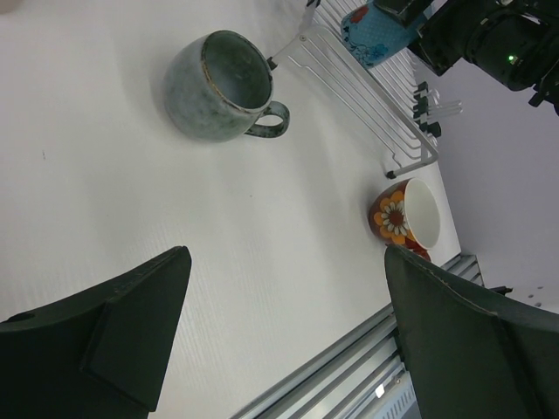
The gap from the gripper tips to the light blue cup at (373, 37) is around 17 in.
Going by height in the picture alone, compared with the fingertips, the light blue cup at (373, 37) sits higher.
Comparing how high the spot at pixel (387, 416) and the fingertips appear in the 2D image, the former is lower.
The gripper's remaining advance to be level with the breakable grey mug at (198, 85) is 7 in.
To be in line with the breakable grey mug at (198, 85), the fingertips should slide 3 in to the left.
